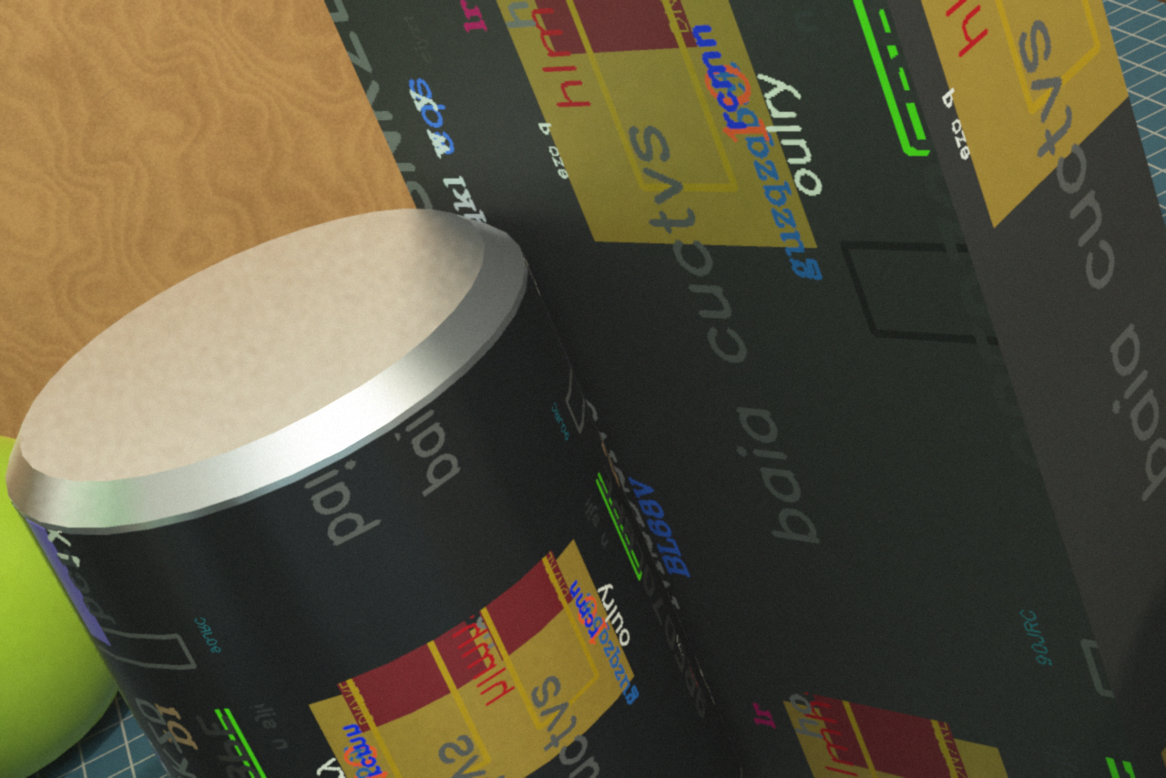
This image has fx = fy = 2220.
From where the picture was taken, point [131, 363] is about 0.298 m away.
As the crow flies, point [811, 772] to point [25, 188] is 0.613 m.
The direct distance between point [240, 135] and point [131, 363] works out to 0.610 m.
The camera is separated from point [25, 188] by 0.877 m.
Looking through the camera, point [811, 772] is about 0.336 m away.
